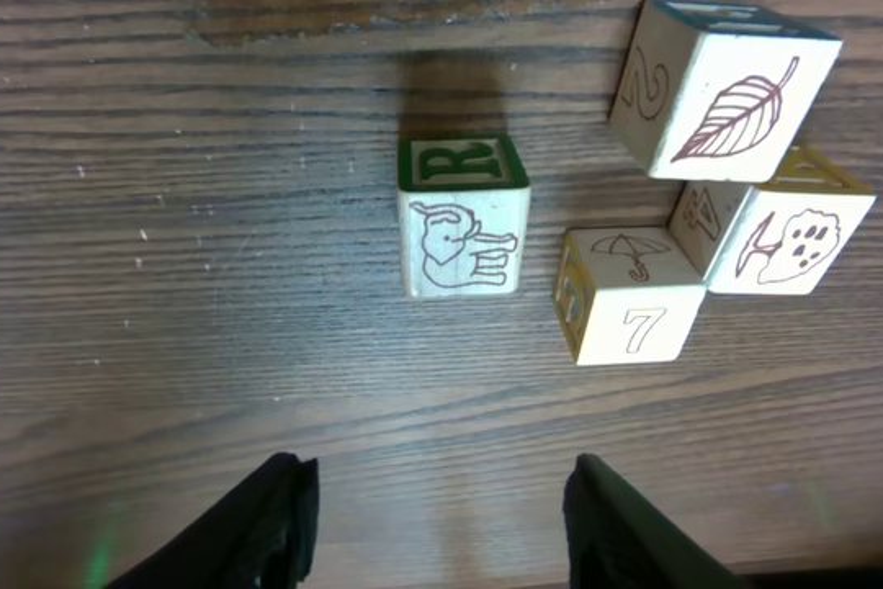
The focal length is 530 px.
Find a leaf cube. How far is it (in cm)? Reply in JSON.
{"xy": [725, 90], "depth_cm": 10.4}
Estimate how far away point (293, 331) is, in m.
0.181
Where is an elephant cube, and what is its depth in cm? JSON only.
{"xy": [461, 229], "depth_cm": 12.2}
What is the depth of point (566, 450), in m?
0.236
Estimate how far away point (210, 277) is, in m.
0.165
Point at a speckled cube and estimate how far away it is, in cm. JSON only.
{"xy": [790, 238], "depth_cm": 12.9}
